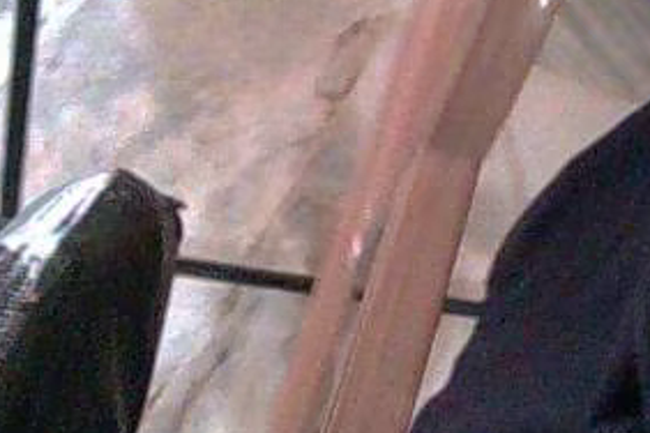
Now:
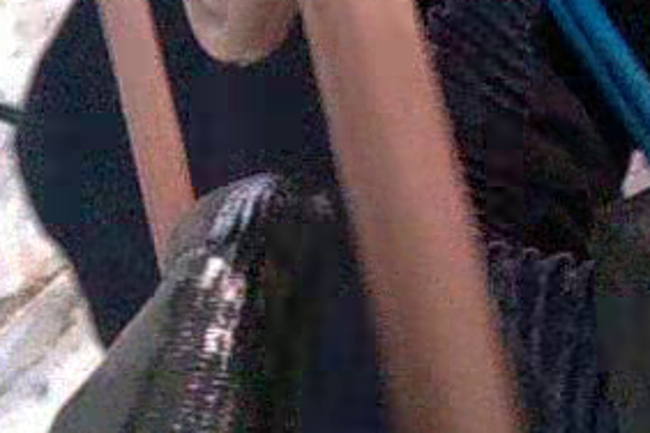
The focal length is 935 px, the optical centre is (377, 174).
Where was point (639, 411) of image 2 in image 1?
on the gripper
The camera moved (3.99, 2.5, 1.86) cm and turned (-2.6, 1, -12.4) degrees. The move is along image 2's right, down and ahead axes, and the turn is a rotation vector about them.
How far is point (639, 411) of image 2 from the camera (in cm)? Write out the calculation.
Match in image 1: it moves with the camera, so can't triangulate
Depth ~ 8.4 cm
